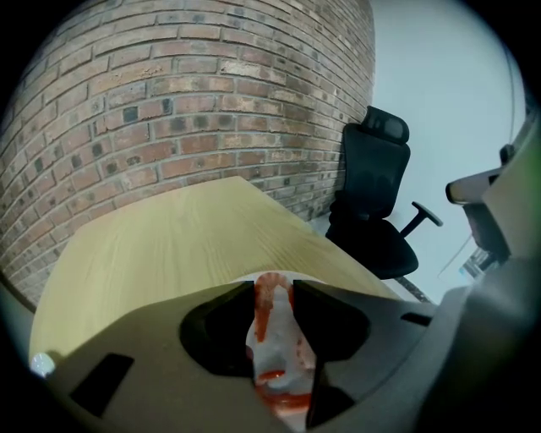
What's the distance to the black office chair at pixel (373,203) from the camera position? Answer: 73.1 cm
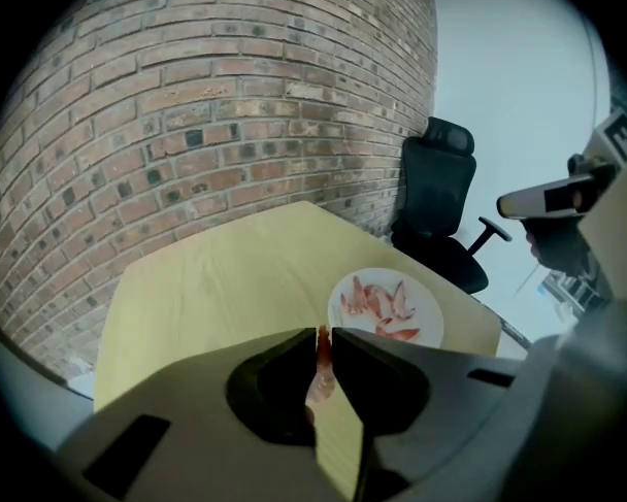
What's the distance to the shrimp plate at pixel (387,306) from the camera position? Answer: 19.1 cm
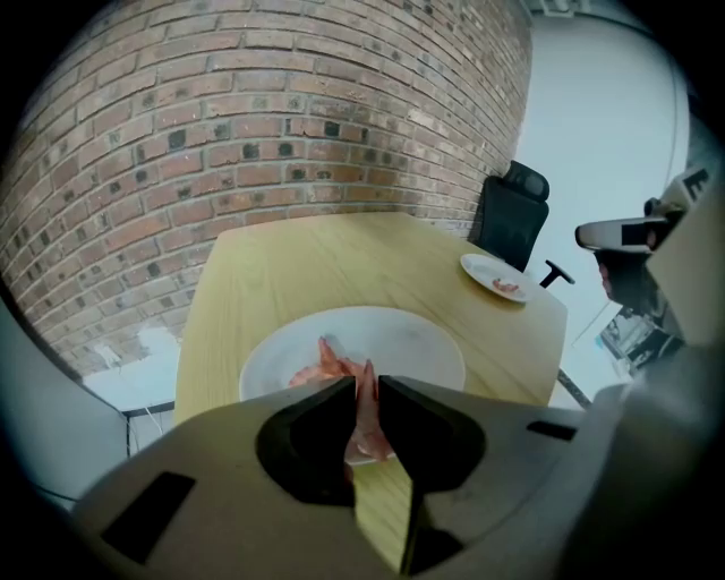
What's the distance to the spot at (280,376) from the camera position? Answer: 11.9 cm
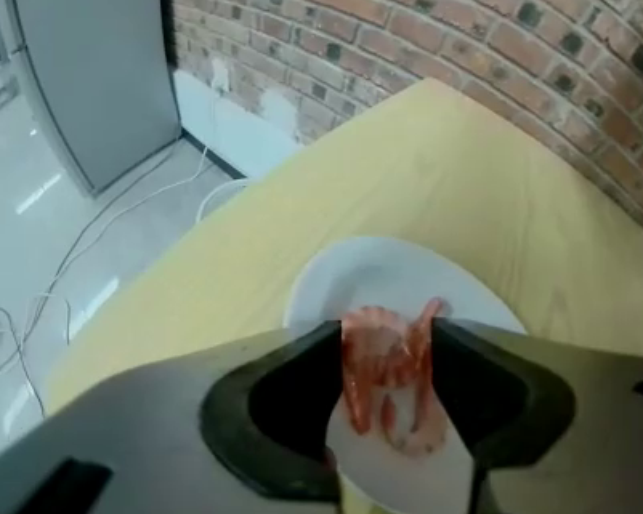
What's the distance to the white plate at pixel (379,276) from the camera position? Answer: 14.2 cm
